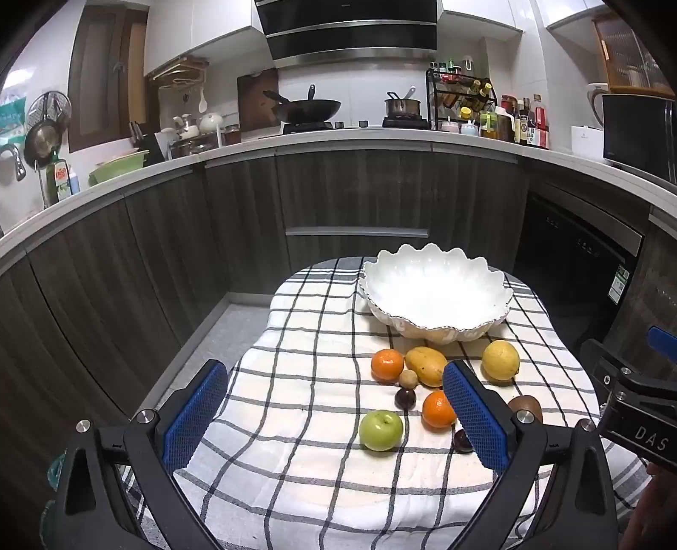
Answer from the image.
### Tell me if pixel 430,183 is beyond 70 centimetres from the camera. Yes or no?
yes

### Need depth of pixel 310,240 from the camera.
108.1 centimetres

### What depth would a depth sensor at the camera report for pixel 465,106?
103.0 centimetres

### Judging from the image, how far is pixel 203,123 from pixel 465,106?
147.3 centimetres

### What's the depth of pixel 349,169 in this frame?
91.2 centimetres

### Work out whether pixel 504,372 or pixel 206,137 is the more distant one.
pixel 206,137

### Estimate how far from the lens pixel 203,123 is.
123.6 centimetres

